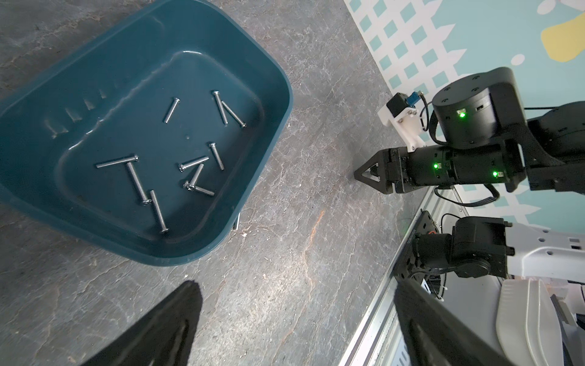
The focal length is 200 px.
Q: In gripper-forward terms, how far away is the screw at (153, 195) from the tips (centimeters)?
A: About 11.5 centimeters along the axis.
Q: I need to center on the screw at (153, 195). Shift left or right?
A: Going by the photo, left.
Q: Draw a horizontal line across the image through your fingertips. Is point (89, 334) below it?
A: Yes.
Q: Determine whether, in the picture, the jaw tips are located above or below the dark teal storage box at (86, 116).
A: The jaw tips appear below the dark teal storage box at (86, 116) in the picture.
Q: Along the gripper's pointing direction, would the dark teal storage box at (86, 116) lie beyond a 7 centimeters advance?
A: Yes
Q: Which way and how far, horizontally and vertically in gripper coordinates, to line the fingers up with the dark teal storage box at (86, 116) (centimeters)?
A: It's 19.1 centimeters left and 5.1 centimeters up.
